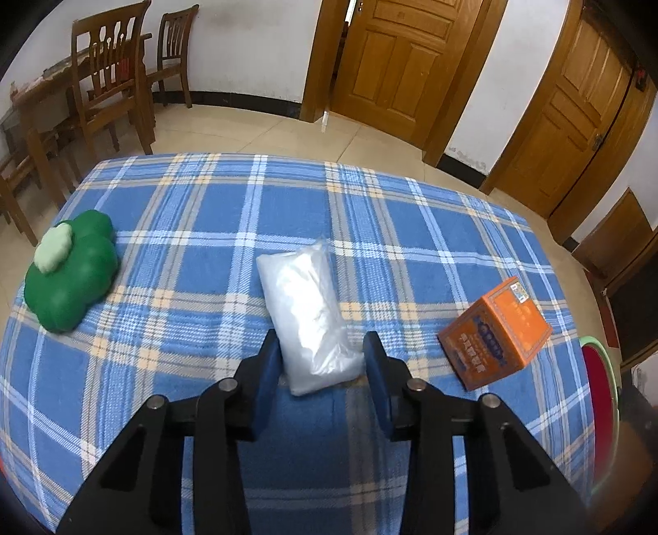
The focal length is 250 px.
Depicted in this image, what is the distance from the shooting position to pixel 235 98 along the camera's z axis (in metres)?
1.467

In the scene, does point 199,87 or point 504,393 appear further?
point 199,87

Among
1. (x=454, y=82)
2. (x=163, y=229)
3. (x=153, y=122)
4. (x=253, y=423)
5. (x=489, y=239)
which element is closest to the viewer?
(x=253, y=423)

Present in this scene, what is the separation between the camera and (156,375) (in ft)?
0.335

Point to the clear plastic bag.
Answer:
(306, 319)

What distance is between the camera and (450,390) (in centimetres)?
12.5

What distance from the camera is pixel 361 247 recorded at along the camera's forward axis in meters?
0.176

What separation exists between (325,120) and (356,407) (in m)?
1.865

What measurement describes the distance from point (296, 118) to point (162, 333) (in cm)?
178.6

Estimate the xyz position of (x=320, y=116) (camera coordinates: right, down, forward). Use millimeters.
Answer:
(-39, -1141, 1607)

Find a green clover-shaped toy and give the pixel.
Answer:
[69, 275]

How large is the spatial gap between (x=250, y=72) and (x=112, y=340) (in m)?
1.886

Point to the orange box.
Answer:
(496, 339)

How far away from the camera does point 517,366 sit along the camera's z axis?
0.297ft

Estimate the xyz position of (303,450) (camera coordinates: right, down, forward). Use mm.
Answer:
(-10, 84, 98)

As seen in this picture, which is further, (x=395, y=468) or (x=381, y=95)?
(x=381, y=95)

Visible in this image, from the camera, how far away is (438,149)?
1372 millimetres

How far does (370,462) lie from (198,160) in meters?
0.271

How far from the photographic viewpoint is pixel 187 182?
18.6cm

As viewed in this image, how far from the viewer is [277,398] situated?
0.364 ft
